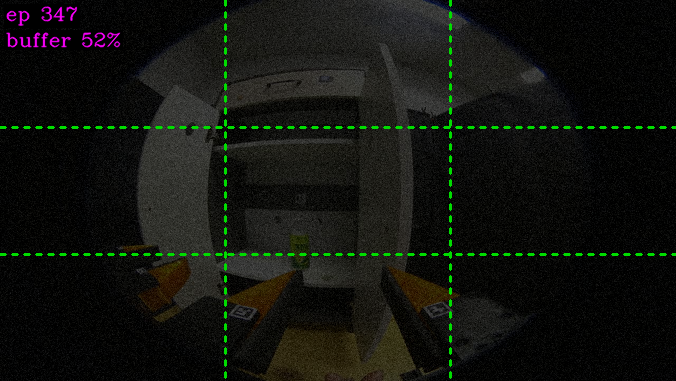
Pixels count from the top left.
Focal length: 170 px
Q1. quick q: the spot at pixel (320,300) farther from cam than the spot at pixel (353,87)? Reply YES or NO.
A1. YES

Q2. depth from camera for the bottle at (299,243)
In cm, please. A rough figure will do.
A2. 51 centimeters

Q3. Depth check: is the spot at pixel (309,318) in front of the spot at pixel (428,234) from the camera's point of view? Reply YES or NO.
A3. YES

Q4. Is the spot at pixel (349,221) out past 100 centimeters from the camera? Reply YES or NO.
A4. NO

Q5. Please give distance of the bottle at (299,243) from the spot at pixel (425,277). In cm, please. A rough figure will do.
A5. 106 centimeters

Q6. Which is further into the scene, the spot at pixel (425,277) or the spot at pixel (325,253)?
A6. the spot at pixel (425,277)

